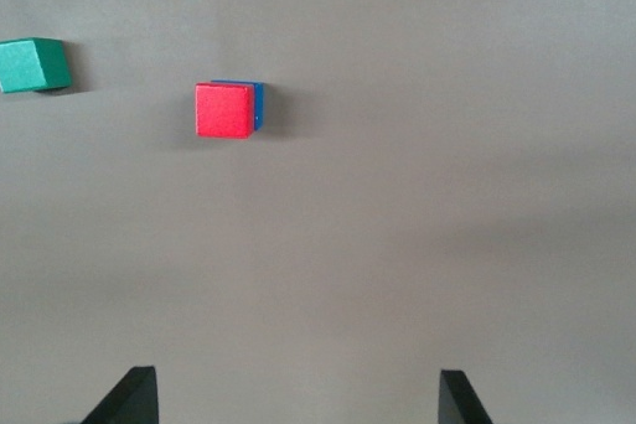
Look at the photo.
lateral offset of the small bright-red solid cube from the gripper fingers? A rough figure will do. It's 82 mm left.
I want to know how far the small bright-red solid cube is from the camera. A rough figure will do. I'd estimate 411 mm.
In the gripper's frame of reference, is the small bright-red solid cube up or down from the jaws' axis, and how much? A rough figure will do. 117 mm up in the tool frame.
